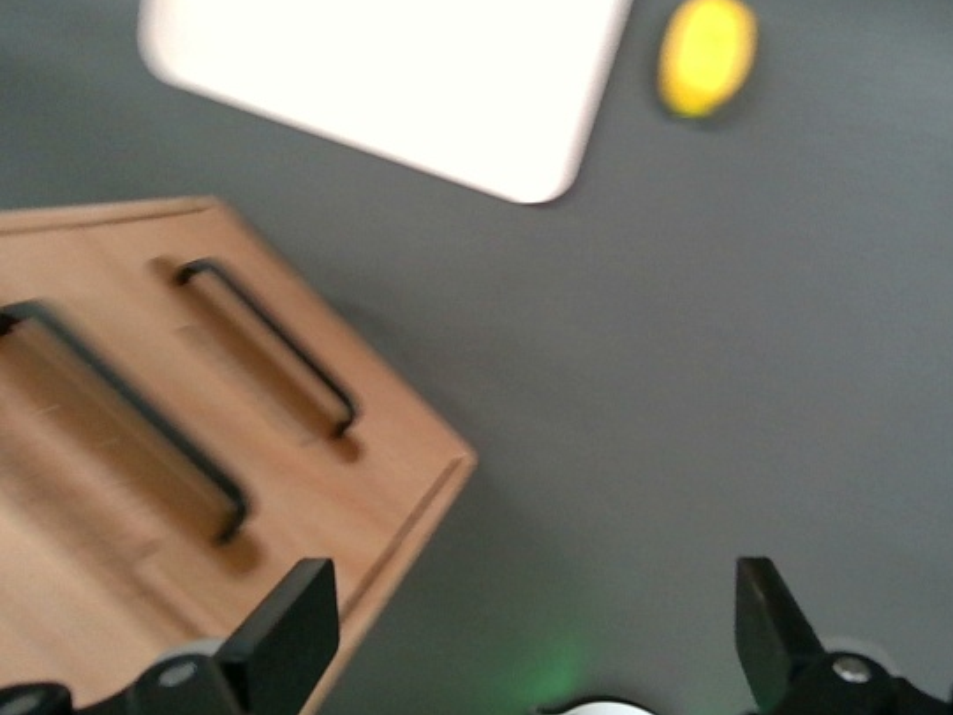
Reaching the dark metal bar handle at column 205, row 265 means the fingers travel twenty-six centimetres to the left, six centimetres up and thirty-four centimetres forward.
